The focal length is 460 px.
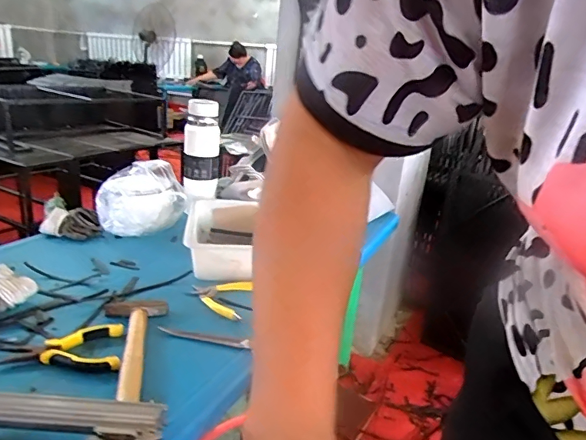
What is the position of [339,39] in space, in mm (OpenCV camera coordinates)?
(25, -95, 243)

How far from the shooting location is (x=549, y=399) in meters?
0.296

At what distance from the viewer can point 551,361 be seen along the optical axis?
0.965 ft

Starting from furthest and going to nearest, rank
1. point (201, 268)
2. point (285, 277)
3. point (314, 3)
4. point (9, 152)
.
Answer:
1. point (9, 152)
2. point (314, 3)
3. point (201, 268)
4. point (285, 277)

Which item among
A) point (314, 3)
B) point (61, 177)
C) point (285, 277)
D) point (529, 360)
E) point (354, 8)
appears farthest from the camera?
point (61, 177)

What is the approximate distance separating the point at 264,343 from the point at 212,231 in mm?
729

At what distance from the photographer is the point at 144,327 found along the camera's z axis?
2.151 ft

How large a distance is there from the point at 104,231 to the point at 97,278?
0.669ft

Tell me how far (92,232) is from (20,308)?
0.306 m

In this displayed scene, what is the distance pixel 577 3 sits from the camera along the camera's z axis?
0.523 feet

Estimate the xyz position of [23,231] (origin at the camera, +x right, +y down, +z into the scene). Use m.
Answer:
(-1.157, 0.048, 1.971)

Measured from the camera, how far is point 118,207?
95.5cm

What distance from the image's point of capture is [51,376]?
55.9 cm

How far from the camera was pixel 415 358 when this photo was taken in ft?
4.852

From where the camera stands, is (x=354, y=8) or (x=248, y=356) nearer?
(x=354, y=8)

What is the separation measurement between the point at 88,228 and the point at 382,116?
86.8 centimetres

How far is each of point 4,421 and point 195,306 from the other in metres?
0.322

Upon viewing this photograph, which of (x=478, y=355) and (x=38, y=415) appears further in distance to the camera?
(x=38, y=415)

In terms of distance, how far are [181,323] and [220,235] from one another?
0.328 meters

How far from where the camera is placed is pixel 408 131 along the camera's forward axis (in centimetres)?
25.1

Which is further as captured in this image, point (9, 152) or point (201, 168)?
point (9, 152)

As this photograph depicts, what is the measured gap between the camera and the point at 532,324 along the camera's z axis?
1.051 ft

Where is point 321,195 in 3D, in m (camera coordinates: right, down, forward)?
(0.018, -0.015, 0.283)
